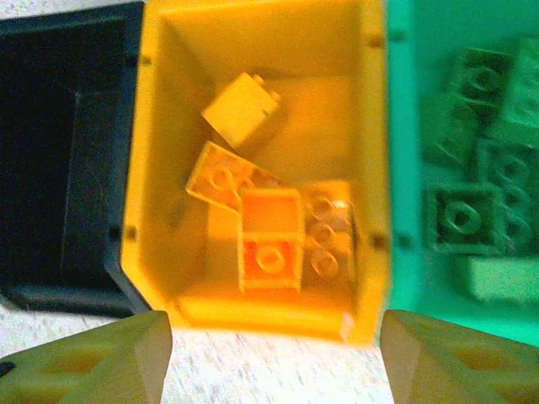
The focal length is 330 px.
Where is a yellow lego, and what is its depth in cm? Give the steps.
Pixel: (244, 105)
Opposite edges: (220, 134), (264, 90)
Size in pixels = sqrt((264 - 220)**2 + (134 - 90)**2) = 62 px
Physical size ~ 3.8 cm
Distance = focal length * physical size / size in pixels = 330 * 3.8 / 62 = 20.2 cm
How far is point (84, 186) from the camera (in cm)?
25.6
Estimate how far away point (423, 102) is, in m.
0.19
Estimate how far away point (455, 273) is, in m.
0.18
